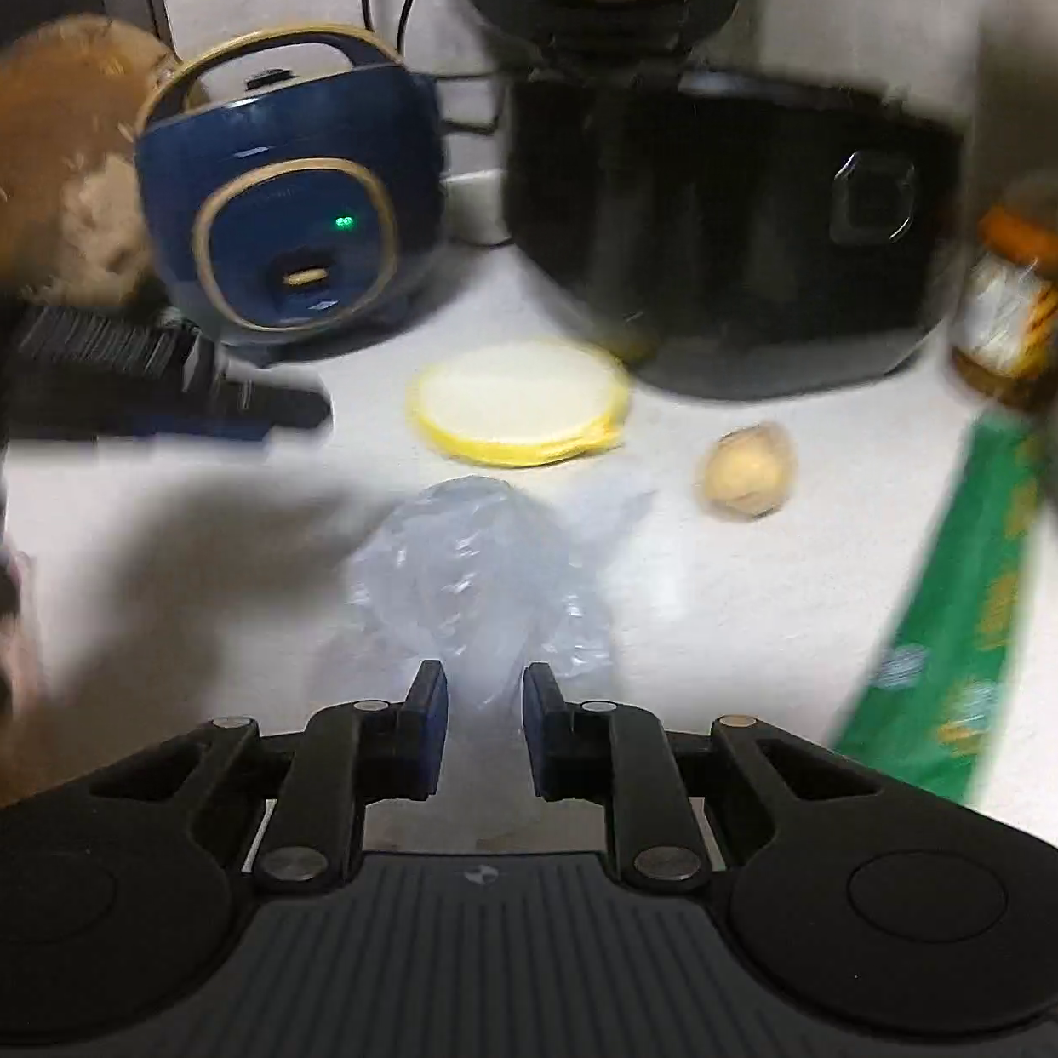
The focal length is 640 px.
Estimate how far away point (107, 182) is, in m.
0.41
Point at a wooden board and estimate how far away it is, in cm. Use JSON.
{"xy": [23, 165], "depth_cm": 39.1}
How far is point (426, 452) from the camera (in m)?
0.32
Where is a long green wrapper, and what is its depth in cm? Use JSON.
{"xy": [959, 625], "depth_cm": 17.7}
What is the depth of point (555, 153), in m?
0.29
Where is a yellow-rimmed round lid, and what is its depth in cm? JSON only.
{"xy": [521, 412], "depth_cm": 30.9}
